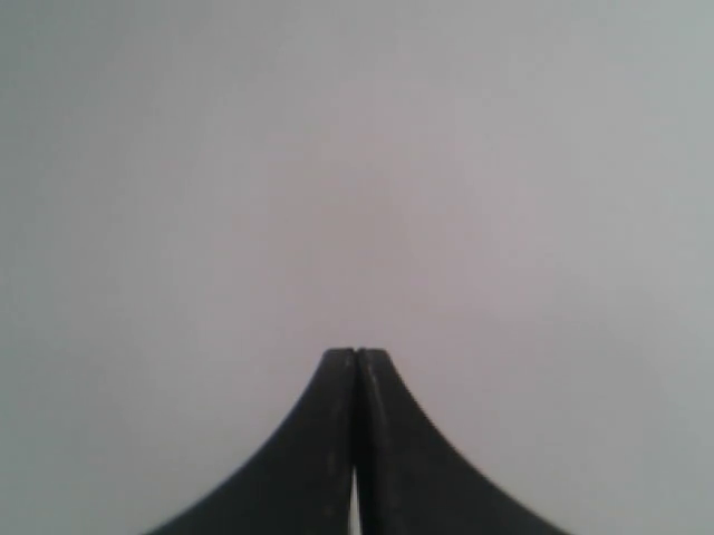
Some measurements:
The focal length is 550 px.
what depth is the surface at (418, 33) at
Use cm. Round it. 56
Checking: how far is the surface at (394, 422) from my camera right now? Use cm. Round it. 9
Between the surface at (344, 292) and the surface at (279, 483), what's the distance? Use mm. 483
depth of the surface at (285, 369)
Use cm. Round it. 54
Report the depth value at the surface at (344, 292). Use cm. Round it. 55
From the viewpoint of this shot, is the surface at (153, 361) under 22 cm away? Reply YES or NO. NO
